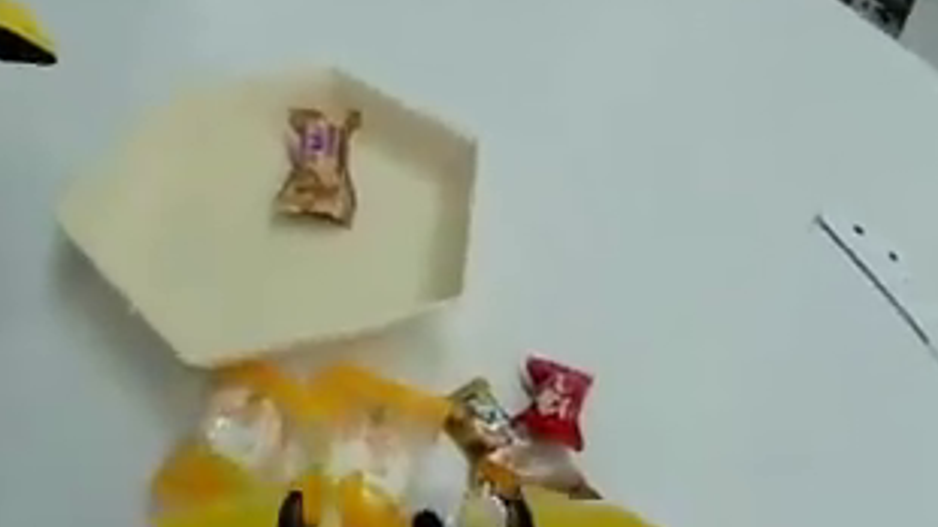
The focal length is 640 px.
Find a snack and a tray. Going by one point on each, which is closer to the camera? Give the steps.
Snack: pixel (319, 192), depth ≈ 32.7 cm
Tray: pixel (237, 283), depth ≈ 29.5 cm
Depths: 29.5 < 32.7
Answer: tray
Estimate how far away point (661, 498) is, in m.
0.235
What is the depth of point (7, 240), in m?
0.301
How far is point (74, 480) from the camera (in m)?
0.213
